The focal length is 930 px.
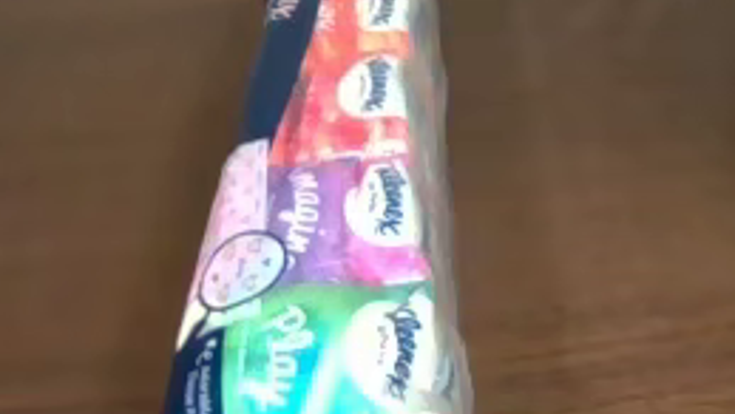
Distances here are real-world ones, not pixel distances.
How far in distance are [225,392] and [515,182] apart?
0.161 meters

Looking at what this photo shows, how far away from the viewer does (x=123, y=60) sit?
47.6cm

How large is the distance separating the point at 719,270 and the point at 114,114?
27.9 cm

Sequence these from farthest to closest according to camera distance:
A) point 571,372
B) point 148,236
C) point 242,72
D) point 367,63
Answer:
point 242,72 > point 148,236 > point 367,63 > point 571,372

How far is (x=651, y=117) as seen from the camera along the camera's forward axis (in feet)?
1.223

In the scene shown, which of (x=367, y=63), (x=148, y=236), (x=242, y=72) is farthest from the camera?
(x=242, y=72)

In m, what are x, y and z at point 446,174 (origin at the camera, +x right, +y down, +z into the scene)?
(0.032, -0.013, 0.360)

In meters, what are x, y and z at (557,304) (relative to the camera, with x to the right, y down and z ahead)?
(0.065, 0.033, 0.313)

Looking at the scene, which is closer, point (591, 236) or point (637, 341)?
point (637, 341)

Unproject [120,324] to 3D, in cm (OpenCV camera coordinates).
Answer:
(-8.5, 4.0, 34.7)

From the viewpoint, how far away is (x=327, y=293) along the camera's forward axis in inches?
10.03

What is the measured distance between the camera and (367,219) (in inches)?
10.78

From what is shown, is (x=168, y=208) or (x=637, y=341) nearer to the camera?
(x=637, y=341)

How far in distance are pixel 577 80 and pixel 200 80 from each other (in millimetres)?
179

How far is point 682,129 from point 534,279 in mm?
99

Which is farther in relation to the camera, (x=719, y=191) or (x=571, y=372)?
(x=719, y=191)

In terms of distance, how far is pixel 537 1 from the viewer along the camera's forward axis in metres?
0.452

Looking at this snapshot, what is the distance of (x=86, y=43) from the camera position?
1.631 ft

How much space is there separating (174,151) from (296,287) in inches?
6.94

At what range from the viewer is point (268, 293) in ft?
0.848

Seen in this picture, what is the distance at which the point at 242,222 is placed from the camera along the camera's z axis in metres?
0.280

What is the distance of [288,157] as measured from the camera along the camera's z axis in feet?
0.981

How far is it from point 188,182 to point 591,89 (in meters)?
0.175
